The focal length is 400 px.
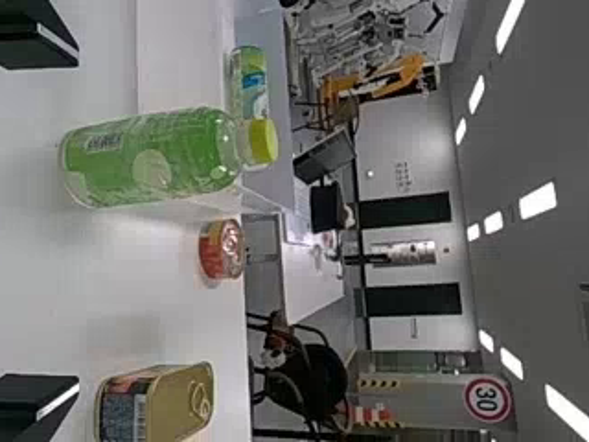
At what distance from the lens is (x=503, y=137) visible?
6.143 m

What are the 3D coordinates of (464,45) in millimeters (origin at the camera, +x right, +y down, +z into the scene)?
(3179, -3299, 7576)

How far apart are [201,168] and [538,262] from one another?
5837mm

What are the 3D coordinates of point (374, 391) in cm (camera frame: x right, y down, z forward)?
(148.2, 318.2, 752.1)

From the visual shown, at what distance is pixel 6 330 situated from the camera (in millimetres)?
230

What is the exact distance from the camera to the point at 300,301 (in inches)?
53.58

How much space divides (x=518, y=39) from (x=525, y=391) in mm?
4979

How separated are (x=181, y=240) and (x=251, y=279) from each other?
2.966 m

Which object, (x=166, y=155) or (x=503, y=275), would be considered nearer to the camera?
(x=166, y=155)

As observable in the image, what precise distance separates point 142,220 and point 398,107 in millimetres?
8885

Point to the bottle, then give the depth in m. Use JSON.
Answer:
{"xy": [247, 81], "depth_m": 0.599}

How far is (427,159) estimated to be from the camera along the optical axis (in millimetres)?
8731

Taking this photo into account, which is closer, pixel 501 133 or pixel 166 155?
pixel 166 155

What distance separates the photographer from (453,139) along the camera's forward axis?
861.3 cm

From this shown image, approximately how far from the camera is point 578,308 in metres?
4.086

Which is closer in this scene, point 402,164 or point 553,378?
point 553,378

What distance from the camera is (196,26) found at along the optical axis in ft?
1.288

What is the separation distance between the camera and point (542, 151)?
4729 millimetres
